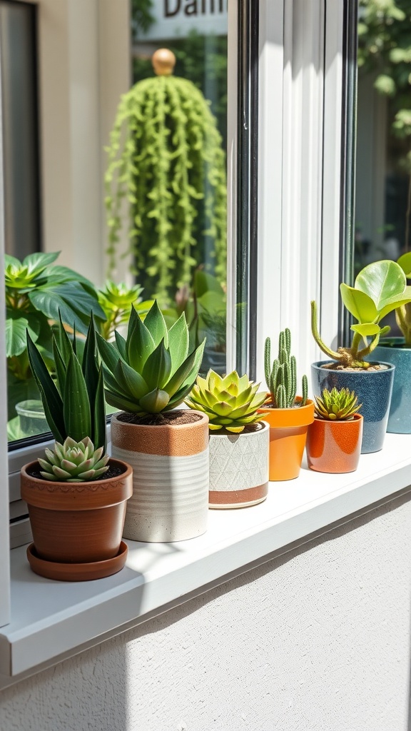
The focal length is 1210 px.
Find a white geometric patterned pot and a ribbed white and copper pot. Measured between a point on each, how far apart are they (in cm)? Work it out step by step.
White geometric patterned pot: pixel (239, 467), depth ~ 149.5 cm
Ribbed white and copper pot: pixel (165, 479), depth ~ 136.7 cm
Offset across the image ~ 8.7 cm
Depth offset = 149.5 - 136.7 = 12.8 cm
Total distance = sqrt(offset across the image**2 + depth offset**2) = sqrt(8.7**2 + 12.8**2) = 15.5 cm
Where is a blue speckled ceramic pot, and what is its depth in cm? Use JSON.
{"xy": [366, 395], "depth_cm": 175.3}
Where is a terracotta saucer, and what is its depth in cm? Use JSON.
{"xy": [77, 568], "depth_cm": 128.1}
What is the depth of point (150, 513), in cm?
138.6
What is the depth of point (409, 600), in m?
1.889
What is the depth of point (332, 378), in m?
1.771
